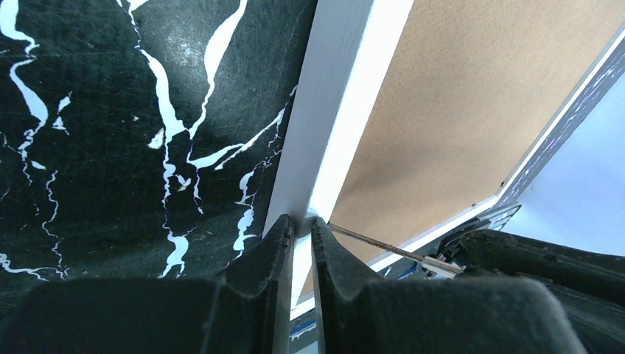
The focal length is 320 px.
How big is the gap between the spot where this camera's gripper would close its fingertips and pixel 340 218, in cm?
3.9

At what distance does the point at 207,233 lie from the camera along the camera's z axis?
147 mm

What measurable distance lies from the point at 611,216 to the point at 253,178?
2.593 feet

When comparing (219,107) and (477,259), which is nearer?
(219,107)

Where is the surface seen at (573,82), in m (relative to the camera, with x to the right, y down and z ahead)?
(0.243, -0.089, 0.287)

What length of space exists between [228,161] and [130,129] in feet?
0.13

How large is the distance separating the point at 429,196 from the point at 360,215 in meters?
0.08

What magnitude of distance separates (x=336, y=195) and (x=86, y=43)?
0.10m

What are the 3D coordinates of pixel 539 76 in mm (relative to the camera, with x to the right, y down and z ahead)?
(167, -75, 226)

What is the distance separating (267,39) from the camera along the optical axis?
0.349 ft

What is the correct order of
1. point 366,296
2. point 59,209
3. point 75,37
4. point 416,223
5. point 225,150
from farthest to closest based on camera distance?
point 416,223 → point 225,150 → point 59,209 → point 75,37 → point 366,296

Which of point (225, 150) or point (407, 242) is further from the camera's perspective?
point (407, 242)

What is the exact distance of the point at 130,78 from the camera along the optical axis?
88mm

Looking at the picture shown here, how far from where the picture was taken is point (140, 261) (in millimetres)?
133

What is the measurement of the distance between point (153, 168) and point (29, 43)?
4.8 centimetres

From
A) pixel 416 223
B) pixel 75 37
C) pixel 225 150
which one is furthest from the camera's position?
pixel 416 223

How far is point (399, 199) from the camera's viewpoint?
8.30 inches

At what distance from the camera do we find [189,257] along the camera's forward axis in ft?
0.49

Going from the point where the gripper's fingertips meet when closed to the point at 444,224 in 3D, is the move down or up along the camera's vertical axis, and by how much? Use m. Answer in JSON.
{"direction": "down", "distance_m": 0.025}

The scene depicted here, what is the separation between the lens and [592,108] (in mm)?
569

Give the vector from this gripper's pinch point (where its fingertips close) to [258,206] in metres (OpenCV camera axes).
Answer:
(-0.022, -0.005, 0.008)

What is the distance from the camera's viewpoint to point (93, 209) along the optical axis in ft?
0.35

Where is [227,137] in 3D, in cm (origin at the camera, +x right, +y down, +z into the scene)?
(-3.0, -1.6, 12.1)

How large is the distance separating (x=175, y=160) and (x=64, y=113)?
0.117ft

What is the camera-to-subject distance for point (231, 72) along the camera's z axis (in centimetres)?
10.6

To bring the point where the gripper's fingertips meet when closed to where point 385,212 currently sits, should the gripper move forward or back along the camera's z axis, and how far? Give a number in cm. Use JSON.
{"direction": "forward", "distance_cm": 6.1}

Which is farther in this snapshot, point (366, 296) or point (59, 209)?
point (59, 209)
